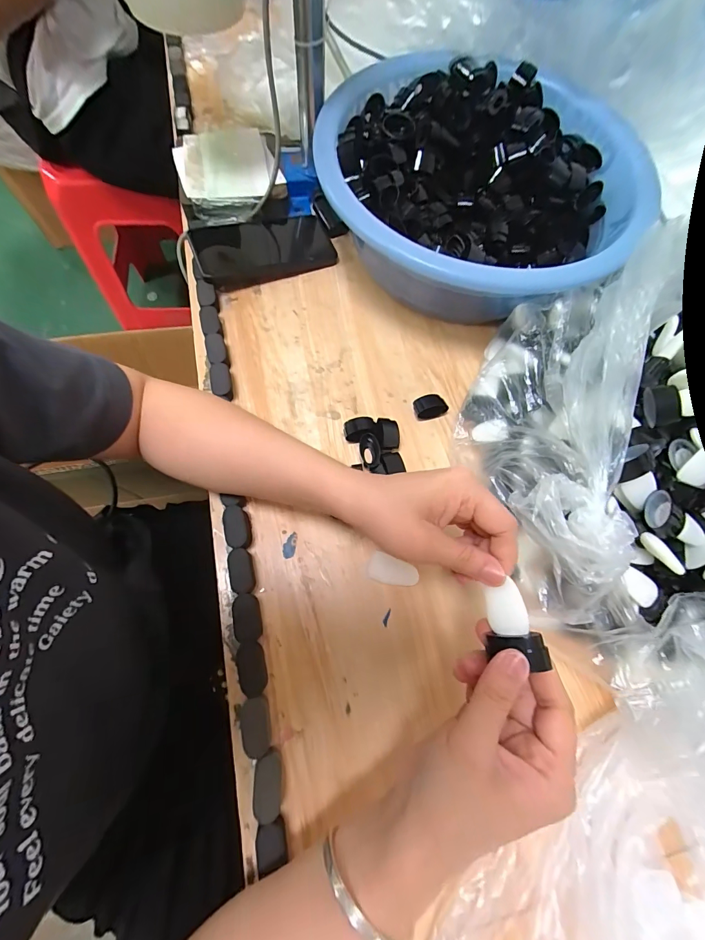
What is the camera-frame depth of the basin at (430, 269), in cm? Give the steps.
Edges: (319, 186), (661, 188)
True size across the line of sight ≈ 38.3 cm
Size in pixels = √((661 - 319)² + (188 - 186)²) = 342 px
Focal length ≈ 360 px
Depth = focal length × true size / size in pixels = 360 × 38.3 / 342 = 40.3 cm
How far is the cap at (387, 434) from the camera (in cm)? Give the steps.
Edges: (387, 418), (387, 451)
True size across the line of sight ≈ 3.3 cm
Size in pixels = 451 - 418 = 33 px
Depth = focal length × true size / size in pixels = 360 × 3.3 / 33 = 36.0 cm
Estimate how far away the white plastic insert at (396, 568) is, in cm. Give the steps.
Edges: (369, 562), (417, 583)
True size across the line of sight ≈ 4.7 cm
Size in pixels = √((417 - 369)² + (583 - 562)²) = 52 px
Depth = focal length × true size / size in pixels = 360 × 4.7 / 52 = 32.5 cm
